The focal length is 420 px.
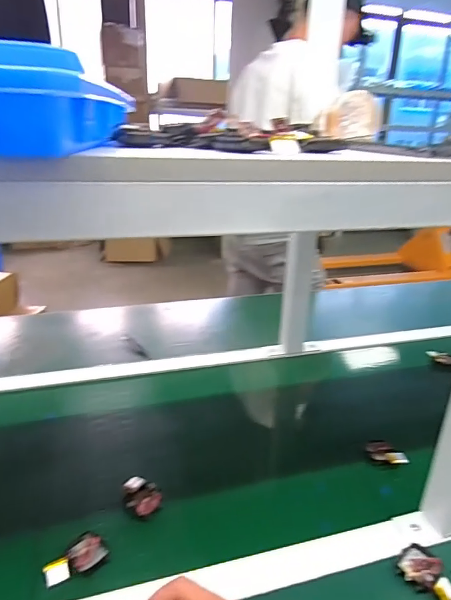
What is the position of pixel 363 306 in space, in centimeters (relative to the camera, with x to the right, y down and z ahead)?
(42.5, 2.0, 130.0)

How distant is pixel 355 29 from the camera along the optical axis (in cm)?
121.6

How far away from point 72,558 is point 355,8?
1413mm

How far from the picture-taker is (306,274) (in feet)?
2.65

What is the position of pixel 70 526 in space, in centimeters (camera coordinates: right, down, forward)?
(-18.2, 26.6, 49.6)

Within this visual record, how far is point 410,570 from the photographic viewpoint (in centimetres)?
43.6

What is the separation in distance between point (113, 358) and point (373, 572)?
169.5 centimetres

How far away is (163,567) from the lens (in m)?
0.46

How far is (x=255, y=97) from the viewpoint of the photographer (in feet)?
4.01

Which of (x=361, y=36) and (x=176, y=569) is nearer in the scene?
(x=176, y=569)

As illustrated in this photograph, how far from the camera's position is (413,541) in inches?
18.53

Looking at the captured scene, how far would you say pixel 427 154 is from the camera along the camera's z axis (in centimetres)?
36.8

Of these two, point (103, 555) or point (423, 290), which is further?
point (423, 290)

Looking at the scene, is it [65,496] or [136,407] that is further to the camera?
[136,407]

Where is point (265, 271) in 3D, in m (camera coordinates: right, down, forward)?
(0.123, -0.086, 1.279)

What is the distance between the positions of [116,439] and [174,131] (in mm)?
476

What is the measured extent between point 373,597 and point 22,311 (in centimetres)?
223.7

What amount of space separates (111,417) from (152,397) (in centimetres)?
9.1

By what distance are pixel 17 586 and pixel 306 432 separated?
106.5 centimetres

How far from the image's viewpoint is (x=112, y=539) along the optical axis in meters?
0.47

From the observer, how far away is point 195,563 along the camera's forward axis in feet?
1.54

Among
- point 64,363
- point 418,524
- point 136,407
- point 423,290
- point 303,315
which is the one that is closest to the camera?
point 418,524

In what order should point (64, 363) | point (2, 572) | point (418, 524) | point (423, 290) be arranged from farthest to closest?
point (64, 363) > point (423, 290) > point (418, 524) > point (2, 572)
